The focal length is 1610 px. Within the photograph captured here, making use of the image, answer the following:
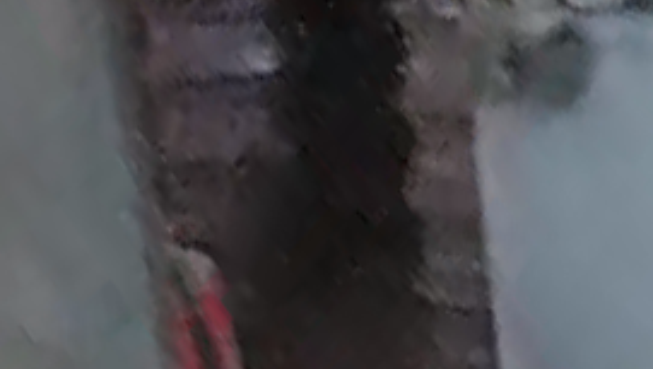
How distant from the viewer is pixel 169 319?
5.640 ft

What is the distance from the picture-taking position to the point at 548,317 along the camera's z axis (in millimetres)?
1307

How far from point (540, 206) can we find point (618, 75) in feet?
0.48

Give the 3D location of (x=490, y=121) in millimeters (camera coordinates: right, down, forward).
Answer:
(128, -49, 1248)

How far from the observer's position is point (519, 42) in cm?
120.9

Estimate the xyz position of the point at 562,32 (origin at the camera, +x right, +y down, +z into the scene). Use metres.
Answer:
(0.177, -0.114, 1.197)

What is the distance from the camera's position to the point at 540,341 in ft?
4.33

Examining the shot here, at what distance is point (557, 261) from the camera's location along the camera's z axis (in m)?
1.28

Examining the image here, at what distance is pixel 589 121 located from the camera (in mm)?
1188

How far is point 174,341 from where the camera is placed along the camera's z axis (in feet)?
5.80

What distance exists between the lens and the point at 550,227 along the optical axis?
126.4 cm

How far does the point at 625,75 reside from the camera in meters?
1.15

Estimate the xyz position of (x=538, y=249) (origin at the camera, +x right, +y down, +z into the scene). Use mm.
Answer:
(170, 53, 1286)
